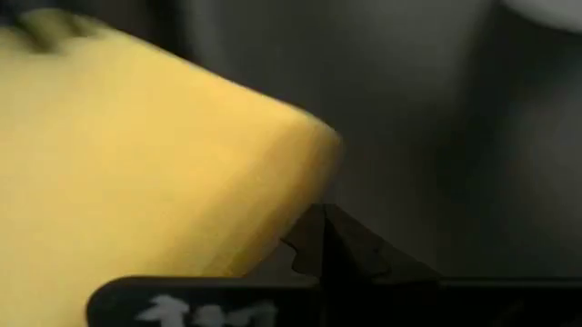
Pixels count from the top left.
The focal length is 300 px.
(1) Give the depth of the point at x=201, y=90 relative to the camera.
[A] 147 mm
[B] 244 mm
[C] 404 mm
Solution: [A]
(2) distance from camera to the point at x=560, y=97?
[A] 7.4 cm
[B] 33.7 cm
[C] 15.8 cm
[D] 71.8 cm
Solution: [C]
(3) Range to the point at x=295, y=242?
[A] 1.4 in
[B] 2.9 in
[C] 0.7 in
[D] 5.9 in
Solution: [B]
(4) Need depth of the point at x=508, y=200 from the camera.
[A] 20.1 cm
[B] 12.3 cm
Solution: [B]
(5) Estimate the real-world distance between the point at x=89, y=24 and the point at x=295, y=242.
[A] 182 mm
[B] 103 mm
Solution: [A]
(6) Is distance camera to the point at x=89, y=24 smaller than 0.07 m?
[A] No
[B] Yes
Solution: [A]
